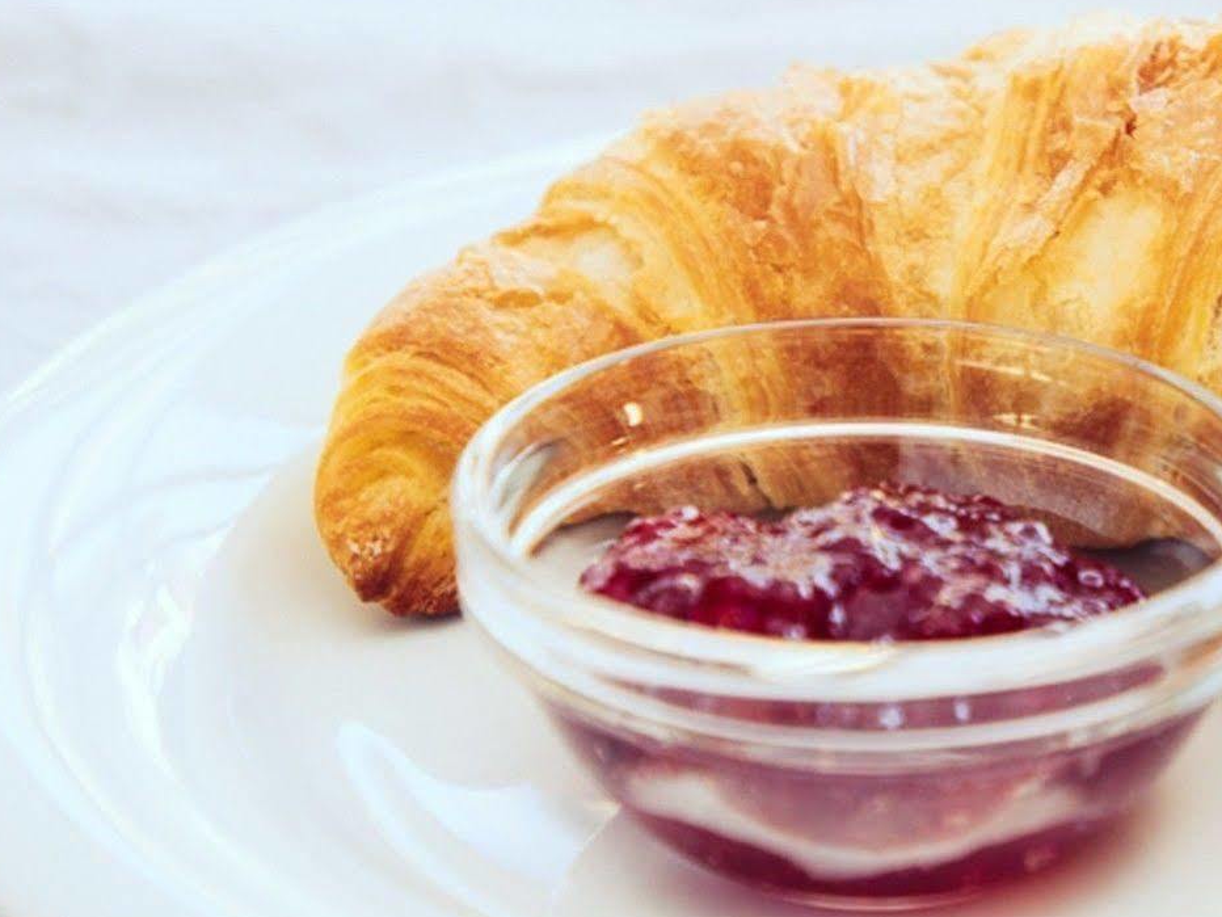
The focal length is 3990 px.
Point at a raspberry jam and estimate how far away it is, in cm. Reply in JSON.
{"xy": [872, 601], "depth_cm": 36.8}
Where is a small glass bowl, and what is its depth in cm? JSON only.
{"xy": [877, 714], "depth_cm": 34.7}
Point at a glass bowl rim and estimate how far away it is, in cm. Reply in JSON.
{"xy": [867, 656], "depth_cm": 34.5}
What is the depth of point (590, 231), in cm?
44.2
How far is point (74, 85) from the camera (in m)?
0.610
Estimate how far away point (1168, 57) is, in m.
0.429
